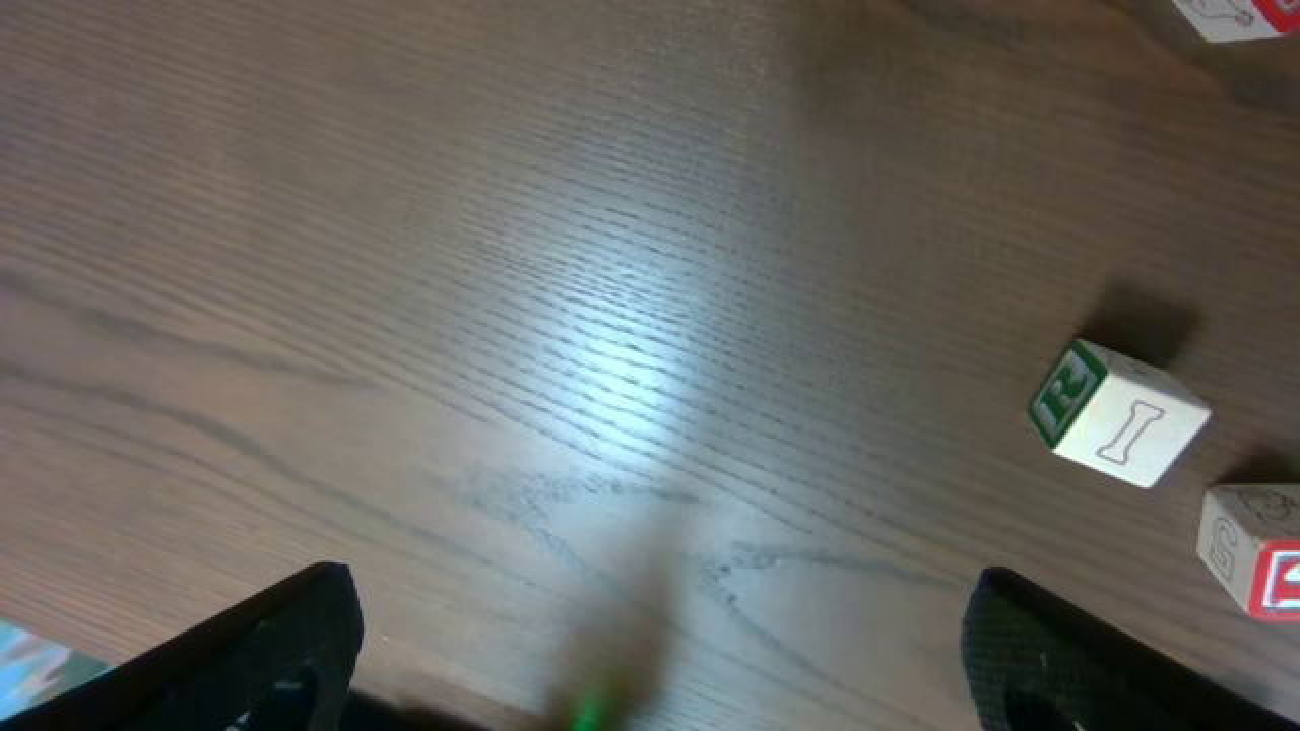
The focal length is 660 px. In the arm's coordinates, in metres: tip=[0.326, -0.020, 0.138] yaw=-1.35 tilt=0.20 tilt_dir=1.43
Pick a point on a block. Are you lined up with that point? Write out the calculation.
Block: pixel (1118, 417)
Spot straight below the gripper: (734, 305)
Error right in the image: about 0.114 m
Error up in the image: about -0.016 m
Image right, in the arm's axes = (cos(yaw), sin(yaw)) = (cos(-1.35), sin(-1.35)) = (0.219, -0.976)
Image up, in the arm's axes = (-sin(yaw), cos(yaw)) = (0.976, 0.219)
Move = error right * image right + error up * image up = 0.114 * (0.219, -0.976) + (-0.016) * (0.976, 0.219) = (0.009, -0.115) m
Goal = tip + move = (0.326, -0.020) + (0.009, -0.115) = (0.335, -0.135) m
Length of the move = sqrt(0.009^2 + (-0.115)^2) = 0.115 m
Lined up (within 0.02 m)? 0.115 >= 0.02, so no
